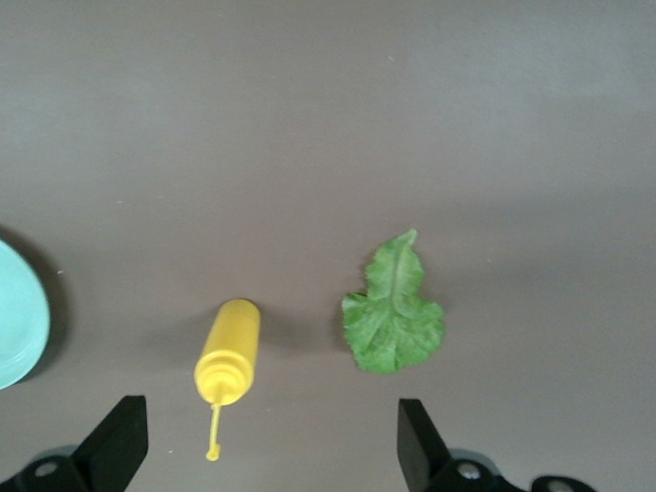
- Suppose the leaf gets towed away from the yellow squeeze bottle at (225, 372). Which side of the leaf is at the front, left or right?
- right
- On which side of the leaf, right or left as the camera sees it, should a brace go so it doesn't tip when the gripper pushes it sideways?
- right
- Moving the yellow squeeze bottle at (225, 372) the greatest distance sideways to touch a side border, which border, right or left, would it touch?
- right
